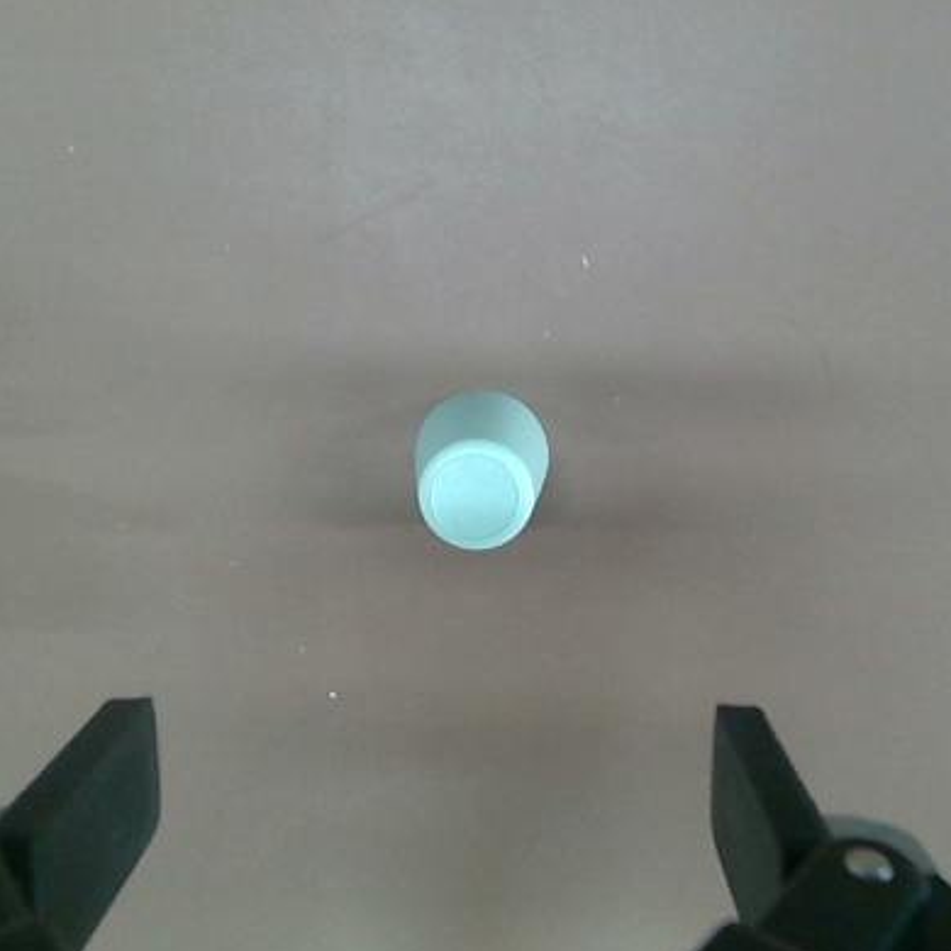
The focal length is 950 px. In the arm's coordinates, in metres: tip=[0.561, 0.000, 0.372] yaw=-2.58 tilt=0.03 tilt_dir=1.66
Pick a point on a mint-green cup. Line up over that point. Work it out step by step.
Mint-green cup: pixel (484, 454)
Spot straight below the gripper: (492, 396)
Gap right in the picture ≈ -0.003 m
Gap up in the picture ≈ -0.016 m
Picture right, in the arm's axes = (cos(yaw), sin(yaw)) = (cos(-2.58), sin(-2.58)) = (-0.846, -0.533)
Picture up, in the arm's axes = (-sin(yaw), cos(yaw)) = (0.533, -0.846)
Move = gap right × picture right + gap up × picture up = -0.003 × (-0.846, -0.533) + (-0.016) × (0.533, -0.846) = (-0.006, 0.015) m
Target = tip + move = (0.561, 0.000) + (-0.006, 0.015) = (0.555, 0.015) m
Length of the move = √((-0.006)² + 0.015²) = 0.016 m
Lined up before moving (within 0.02 m)? 0.016 < 0.02, so yes
